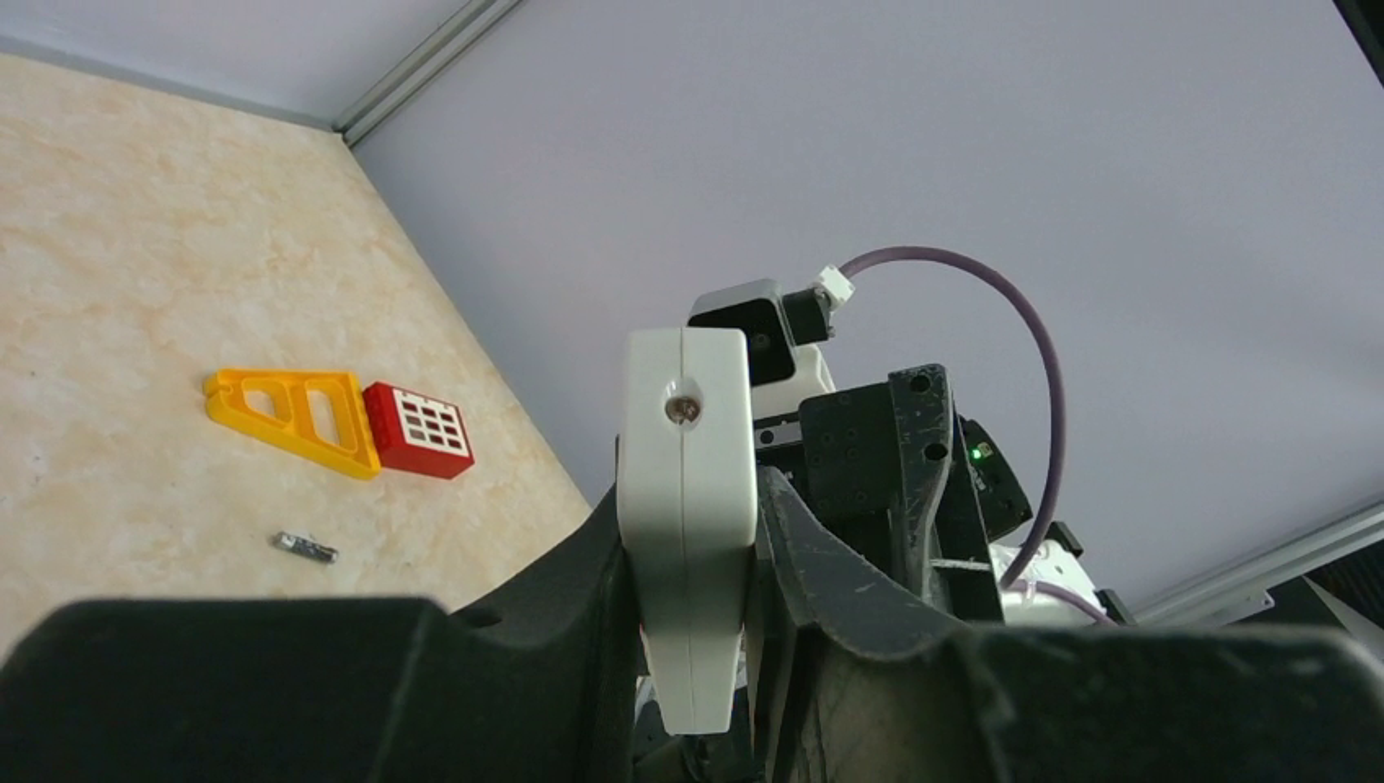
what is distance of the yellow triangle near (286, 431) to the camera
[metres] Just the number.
0.503
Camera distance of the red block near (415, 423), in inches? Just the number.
23.8
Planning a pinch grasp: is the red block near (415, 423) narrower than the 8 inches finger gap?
Yes.
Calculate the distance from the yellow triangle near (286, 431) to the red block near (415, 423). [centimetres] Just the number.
11.4
